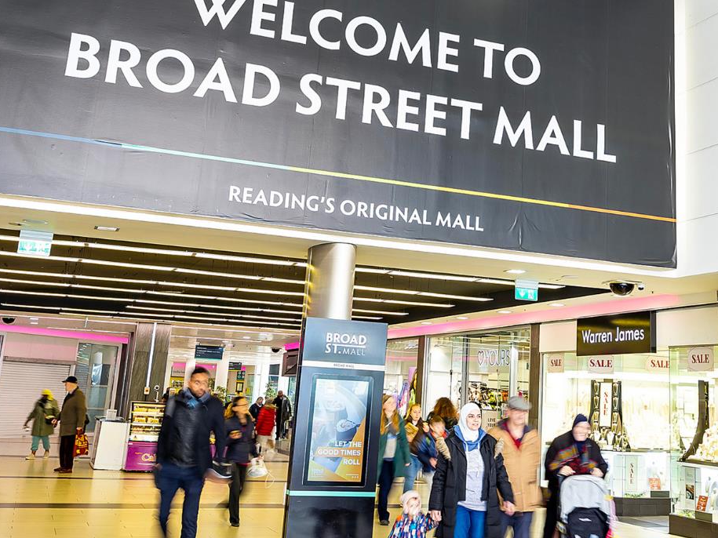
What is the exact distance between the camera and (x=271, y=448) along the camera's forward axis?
23.5 meters

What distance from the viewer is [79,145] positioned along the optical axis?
743cm

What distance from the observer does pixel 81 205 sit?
7459mm

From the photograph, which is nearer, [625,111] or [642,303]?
[625,111]

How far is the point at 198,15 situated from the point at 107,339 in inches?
929

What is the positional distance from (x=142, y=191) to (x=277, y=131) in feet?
4.34

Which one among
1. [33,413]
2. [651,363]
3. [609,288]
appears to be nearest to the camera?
[609,288]

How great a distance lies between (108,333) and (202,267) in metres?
17.0

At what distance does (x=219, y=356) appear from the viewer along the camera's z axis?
1273 inches

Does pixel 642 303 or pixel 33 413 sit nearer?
pixel 642 303

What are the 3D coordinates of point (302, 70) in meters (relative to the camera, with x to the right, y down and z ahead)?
(-0.53, -1.93, 8.09)

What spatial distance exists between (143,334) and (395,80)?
1826 cm

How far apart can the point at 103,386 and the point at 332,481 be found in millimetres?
24770

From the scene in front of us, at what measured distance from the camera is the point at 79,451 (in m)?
19.9

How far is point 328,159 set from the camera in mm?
8015

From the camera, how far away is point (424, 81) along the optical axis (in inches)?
332

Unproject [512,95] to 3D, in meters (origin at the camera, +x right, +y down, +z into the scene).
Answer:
(1.65, -1.87, 8.68)

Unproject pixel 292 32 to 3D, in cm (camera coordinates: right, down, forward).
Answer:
(-64, -232, 812)

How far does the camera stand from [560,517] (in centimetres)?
656

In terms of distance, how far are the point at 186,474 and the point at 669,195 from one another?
5.94m

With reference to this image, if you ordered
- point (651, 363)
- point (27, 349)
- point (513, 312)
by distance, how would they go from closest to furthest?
point (651, 363), point (513, 312), point (27, 349)

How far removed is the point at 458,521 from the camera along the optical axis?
6.71 metres

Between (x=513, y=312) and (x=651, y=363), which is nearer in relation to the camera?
(x=651, y=363)
